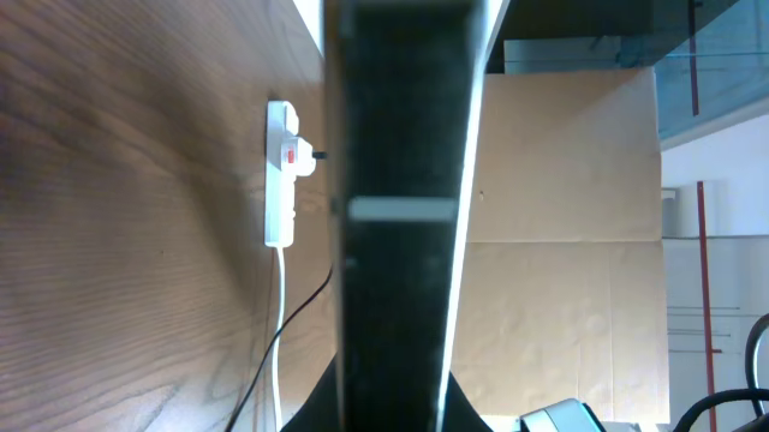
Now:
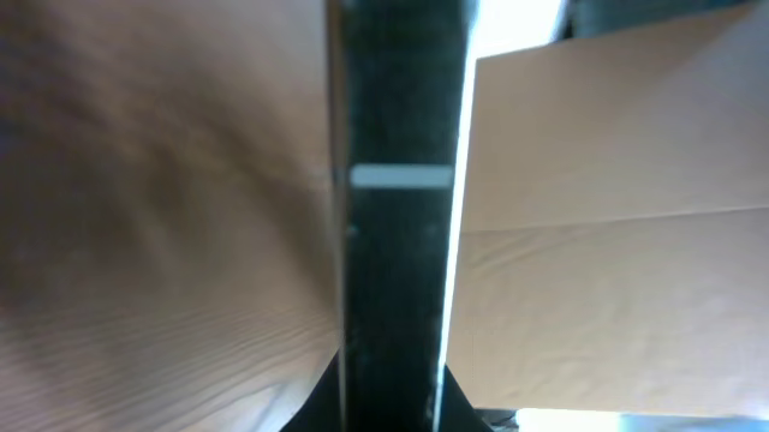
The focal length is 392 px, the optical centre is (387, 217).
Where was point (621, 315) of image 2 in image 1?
[517, 328]
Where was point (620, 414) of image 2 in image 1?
[507, 417]
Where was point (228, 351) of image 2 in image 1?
[129, 345]
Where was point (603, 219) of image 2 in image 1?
[510, 240]
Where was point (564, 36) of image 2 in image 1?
[491, 71]
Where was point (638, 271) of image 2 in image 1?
[534, 290]
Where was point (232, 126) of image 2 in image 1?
[157, 119]
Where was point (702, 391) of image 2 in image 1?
[574, 397]
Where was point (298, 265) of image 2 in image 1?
[213, 263]
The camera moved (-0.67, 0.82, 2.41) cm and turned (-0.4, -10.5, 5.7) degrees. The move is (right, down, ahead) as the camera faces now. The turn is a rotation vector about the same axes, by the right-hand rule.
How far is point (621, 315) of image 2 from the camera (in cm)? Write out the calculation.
Same point in image 1: (517, 328)
Lens distortion: small
Without the rotation = (517, 328) rotated by (0.4, 10.5, -5.7) degrees = (614, 316)
Shift in x = 614 − 621 = -7 px, too small to triangulate
Depth ≈ 83.4 cm
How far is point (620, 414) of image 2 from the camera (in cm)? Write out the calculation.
Same point in image 1: (507, 417)
Lens distortion: small
Without the rotation = (507, 417) rotated by (0.4, 10.5, -5.7) degrees = (612, 412)
Shift in x = 612 − 620 = -8 px, too small to triangulate
Depth ≈ 83.4 cm
